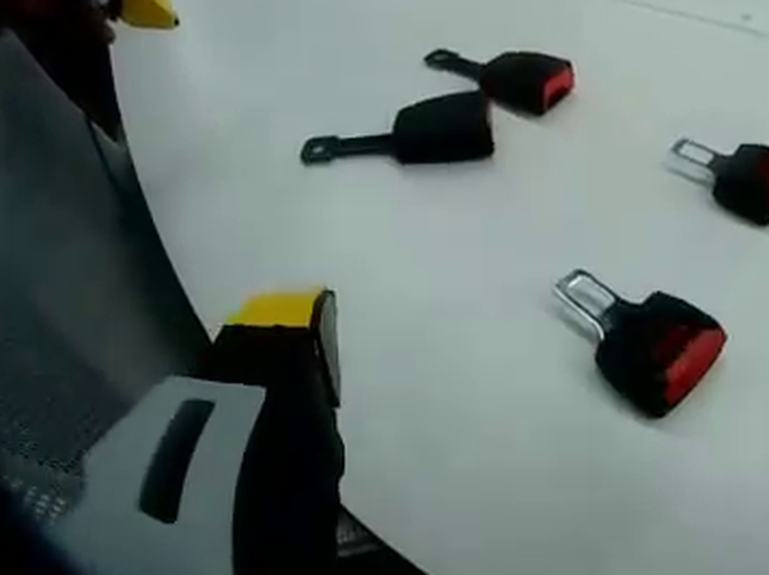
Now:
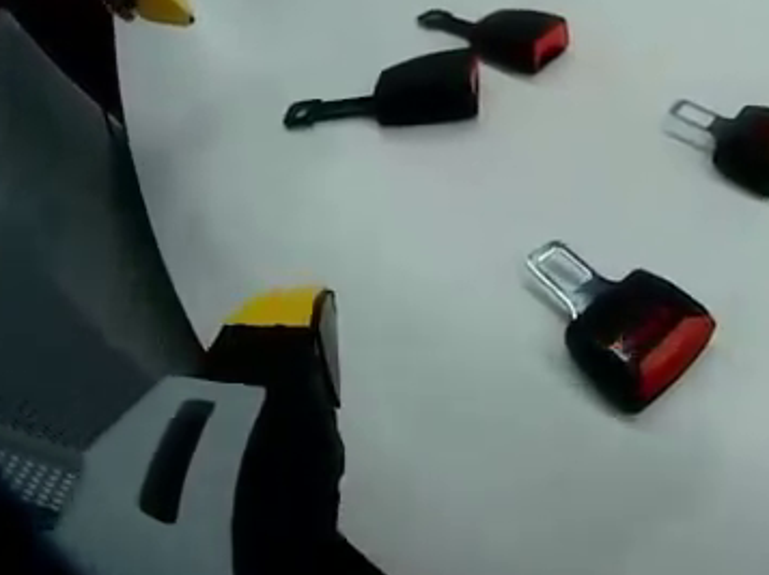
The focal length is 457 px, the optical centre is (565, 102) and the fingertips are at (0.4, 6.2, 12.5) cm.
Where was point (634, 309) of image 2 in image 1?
[656, 327]
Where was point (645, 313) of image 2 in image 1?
[666, 330]
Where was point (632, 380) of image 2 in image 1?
[655, 390]
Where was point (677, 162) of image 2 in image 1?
[679, 196]
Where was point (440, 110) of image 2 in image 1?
[457, 150]
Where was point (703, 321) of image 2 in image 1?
[716, 335]
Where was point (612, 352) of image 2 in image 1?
[637, 367]
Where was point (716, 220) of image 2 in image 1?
[717, 247]
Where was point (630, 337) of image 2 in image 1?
[653, 352]
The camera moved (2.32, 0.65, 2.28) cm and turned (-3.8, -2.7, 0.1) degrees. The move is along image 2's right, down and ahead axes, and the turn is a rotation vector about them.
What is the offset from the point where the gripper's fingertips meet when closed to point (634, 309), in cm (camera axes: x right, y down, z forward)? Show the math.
Same point in image 1: (656, 327)
Lens distortion: too large to triangulate
Estimated depth ≈ 17.6 cm
Right of the camera ≈ 2.9 cm
Down from the camera ≈ 8.6 cm
Offset = (right, down, depth) − fingertips = (2.9, 8.6, 17.6) − (0.4, 6.2, 12.5) = (2.5, 2.4, 5.1) cm
If I closed now, would that point be between the fingertips? no
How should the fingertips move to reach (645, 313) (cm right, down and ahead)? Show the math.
Same point in image 1: (666, 330)
Lens distortion: too large to triangulate
Estimated depth ≈ 17.4 cm
Right of the camera ≈ 3.3 cm
Down from the camera ≈ 8.8 cm
Offset = (right, down, depth) − fingertips = (3.3, 8.8, 17.4) − (0.4, 6.2, 12.5) = (2.9, 2.6, 4.9) cm
If I closed now, would that point be between the fingertips? no
